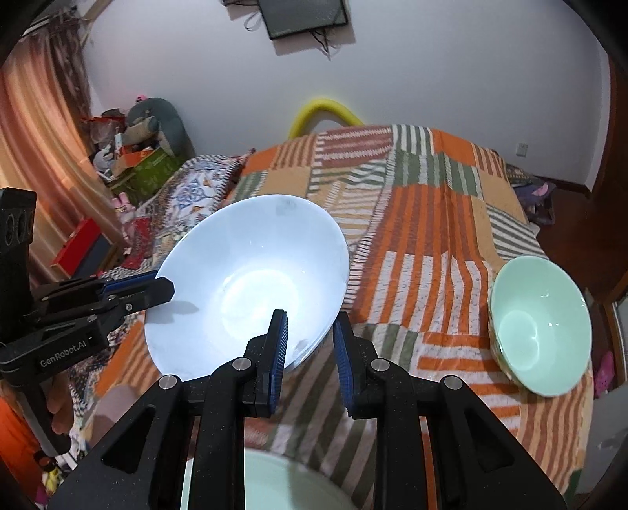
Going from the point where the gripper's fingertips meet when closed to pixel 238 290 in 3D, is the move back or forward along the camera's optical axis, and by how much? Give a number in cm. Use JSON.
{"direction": "forward", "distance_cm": 5.7}

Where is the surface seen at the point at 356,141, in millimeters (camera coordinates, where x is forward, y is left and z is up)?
(552, -123, 302)

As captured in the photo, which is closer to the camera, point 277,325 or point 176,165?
point 277,325

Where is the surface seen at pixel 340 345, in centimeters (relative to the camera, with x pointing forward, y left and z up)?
(9.7, -1.4, -3.6)

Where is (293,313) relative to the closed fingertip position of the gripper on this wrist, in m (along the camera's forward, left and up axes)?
(0.036, 0.011, 0.000)

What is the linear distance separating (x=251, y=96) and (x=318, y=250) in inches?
54.13

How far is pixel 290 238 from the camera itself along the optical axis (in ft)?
0.58

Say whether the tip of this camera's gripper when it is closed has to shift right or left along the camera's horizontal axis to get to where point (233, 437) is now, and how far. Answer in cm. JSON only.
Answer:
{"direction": "left", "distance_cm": 2.0}

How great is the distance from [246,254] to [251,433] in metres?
0.17

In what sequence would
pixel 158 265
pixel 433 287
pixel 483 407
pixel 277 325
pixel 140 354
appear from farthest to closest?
pixel 158 265, pixel 140 354, pixel 433 287, pixel 277 325, pixel 483 407

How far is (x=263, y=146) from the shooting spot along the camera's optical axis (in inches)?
54.08

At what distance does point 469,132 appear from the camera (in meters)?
1.02

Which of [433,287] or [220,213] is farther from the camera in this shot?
[433,287]

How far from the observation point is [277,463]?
14.7 centimetres

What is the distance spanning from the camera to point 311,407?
0.19 m

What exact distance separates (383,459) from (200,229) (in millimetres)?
192

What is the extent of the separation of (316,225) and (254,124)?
139.6 centimetres

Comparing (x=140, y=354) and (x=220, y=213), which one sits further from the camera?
(x=140, y=354)

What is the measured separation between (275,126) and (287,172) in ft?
2.92

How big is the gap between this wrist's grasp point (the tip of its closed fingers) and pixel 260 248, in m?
0.09

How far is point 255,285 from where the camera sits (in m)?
0.18

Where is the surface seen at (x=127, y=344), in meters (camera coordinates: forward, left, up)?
(0.338, 0.331, -0.154)

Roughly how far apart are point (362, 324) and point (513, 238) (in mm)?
312

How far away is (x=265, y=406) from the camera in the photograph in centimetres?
6.4

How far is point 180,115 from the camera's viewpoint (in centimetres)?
122.5

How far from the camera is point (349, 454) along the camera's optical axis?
155mm

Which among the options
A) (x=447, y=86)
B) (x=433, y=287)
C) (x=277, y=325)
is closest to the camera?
(x=277, y=325)
